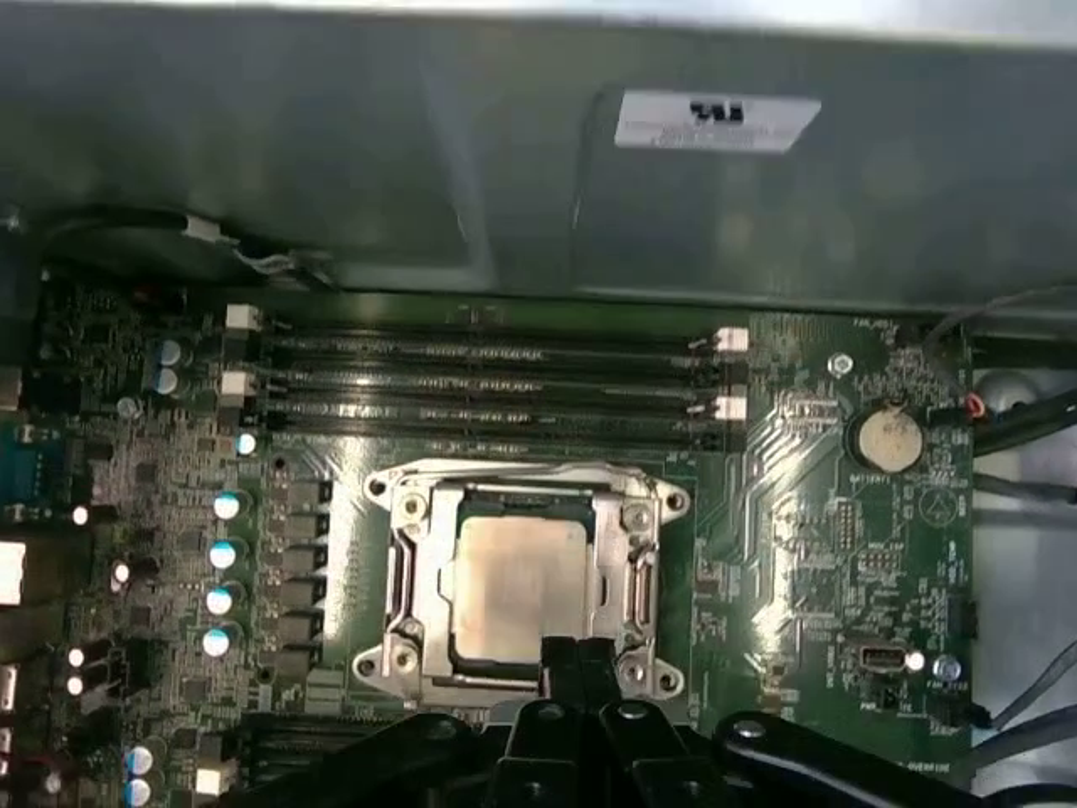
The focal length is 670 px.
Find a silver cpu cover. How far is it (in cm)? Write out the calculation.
Location: (510, 554)
Opposite edges: (388, 581), (657, 588)
Size in the image = sqrt((657 - 388)**2 + (588 - 581)**2) = 269 px
Real size ~ 8.2 cm
Distance = focal length * real size / size in the image = 670 * 8.2 / 269 = 20.4 cm
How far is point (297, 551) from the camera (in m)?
0.20
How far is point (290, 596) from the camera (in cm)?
20.2
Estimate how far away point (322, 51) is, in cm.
9.6
